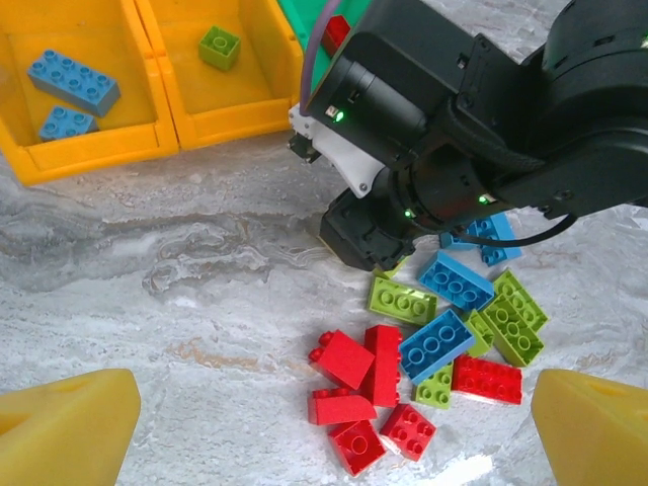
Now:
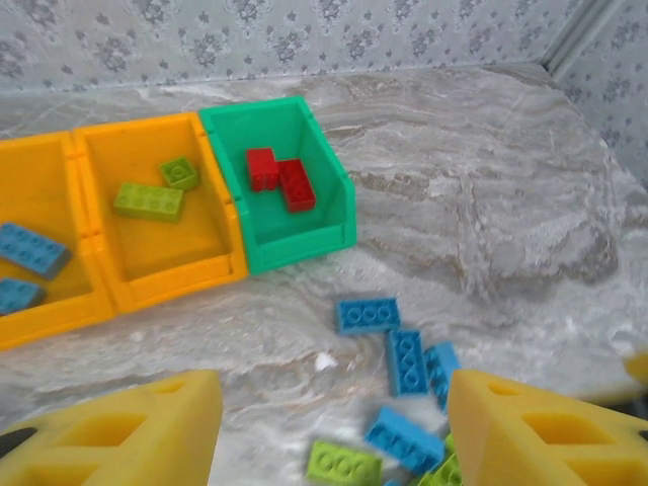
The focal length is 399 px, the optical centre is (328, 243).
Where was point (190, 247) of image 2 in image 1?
[241, 97]
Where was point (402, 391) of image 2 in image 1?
[454, 241]
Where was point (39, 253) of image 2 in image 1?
[90, 84]
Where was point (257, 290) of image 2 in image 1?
hidden
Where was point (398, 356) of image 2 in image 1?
hidden
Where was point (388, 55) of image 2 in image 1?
out of view
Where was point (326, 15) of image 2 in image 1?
out of view
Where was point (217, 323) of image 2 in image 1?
[273, 171]
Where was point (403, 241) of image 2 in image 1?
hidden
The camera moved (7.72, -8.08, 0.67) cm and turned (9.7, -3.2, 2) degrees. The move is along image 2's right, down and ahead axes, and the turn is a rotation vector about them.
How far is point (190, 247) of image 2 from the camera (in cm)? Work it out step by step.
Match in image 1: (241, 97)
Lens distortion: small
With the camera's turn undone = (241, 97) rotated by (-9.7, 3.2, -2) degrees = (264, 173)
Shift in x = 264 − 190 = 74 px
Pixels from centre = 264 − 328 = -64 px
Depth = (focal length × move right − pixels from centre × move ahead) ÷ shift = (399 × 7.72 − (-64) × 0.67) ÷ 74 = (3080.28 − (-42.88)) ÷ 74 = 3123.16 ÷ 74 = 42.2 cm
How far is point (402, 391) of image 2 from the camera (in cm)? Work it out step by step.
Match in image 1: (454, 241)
Lens distortion: small
With the camera's turn undone = (454, 241) rotated by (-9.7, 3.2, -2) degrees = (482, 305)
Shift in y = 305 − 391 = -86 px
Pixels from centre = 305 − 243 = 62 px
Depth = (focal length × move down − pixels from centre × move ahead) ÷ shift = (399 × (-8.08) − 62 × 0.67) ÷ (-86) = (-3223.92 − 41.54) ÷ (-86) = -3265.46 ÷ (-86) = 38.0 cm
